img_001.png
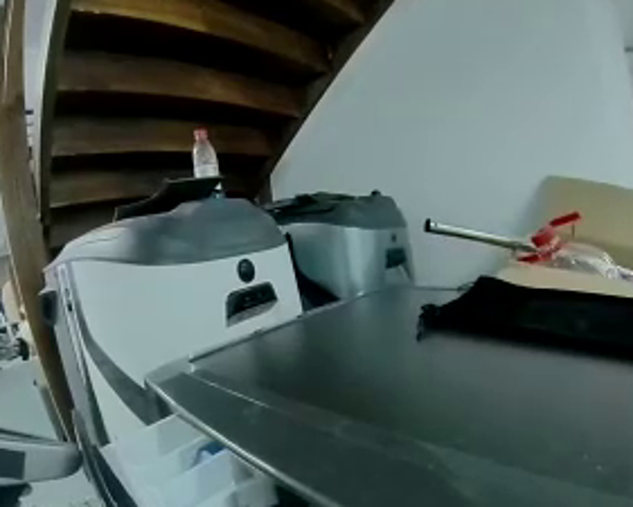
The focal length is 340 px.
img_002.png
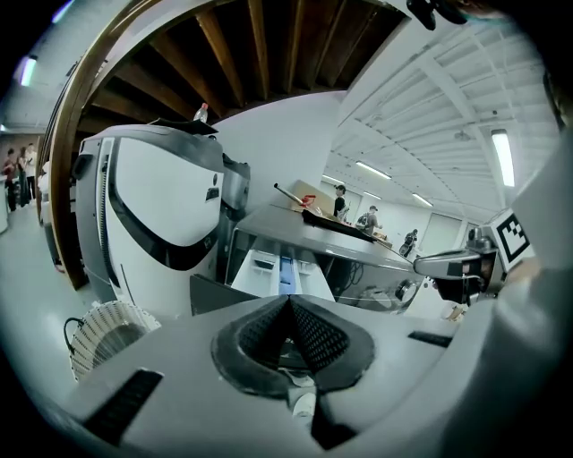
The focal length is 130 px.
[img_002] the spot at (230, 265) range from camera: 10.5 inches
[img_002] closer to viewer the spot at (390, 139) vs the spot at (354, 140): The spot at (390, 139)
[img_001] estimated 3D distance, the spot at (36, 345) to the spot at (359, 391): 62.6 inches
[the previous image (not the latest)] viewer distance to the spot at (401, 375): 10.5 inches
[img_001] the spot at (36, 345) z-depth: 46.9 inches
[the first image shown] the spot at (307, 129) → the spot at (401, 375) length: 69.2 inches
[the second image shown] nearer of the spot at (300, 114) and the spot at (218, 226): The spot at (218, 226)
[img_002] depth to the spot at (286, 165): 60.1 inches
